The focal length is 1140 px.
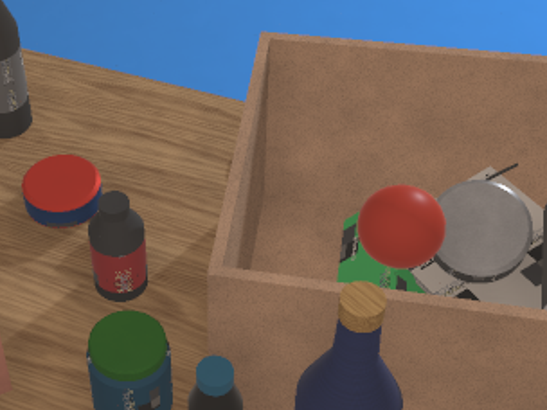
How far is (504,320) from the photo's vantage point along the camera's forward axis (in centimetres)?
87.3

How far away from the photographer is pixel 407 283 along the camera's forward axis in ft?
3.423

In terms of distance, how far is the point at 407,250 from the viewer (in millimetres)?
960

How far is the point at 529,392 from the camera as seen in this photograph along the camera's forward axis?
932 mm

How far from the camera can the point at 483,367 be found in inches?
36.12

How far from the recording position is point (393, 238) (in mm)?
955
